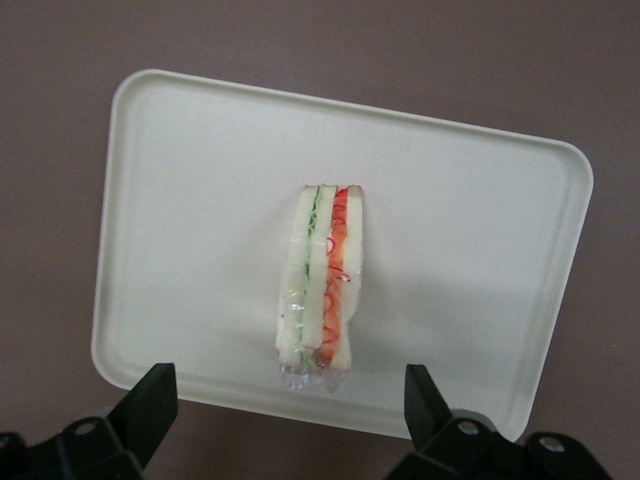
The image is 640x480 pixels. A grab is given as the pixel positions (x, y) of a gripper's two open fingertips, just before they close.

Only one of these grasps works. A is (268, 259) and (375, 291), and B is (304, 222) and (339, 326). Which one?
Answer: A

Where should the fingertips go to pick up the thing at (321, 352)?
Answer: [[269, 270], [374, 283]]

